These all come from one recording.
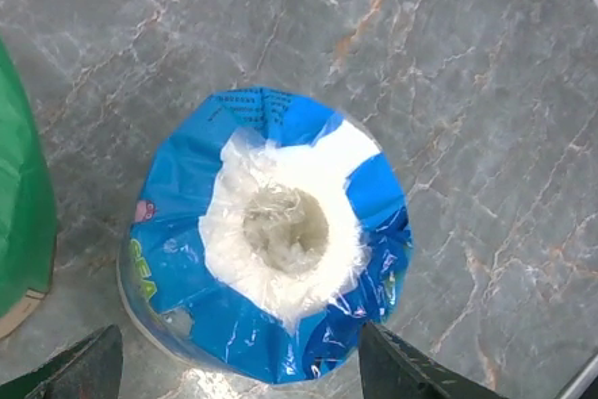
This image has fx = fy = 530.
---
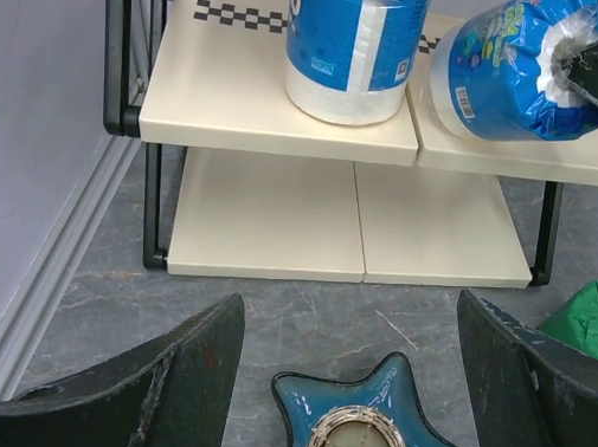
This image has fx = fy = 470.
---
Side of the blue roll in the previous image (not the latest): left.
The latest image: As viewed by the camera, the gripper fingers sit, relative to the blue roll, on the left.
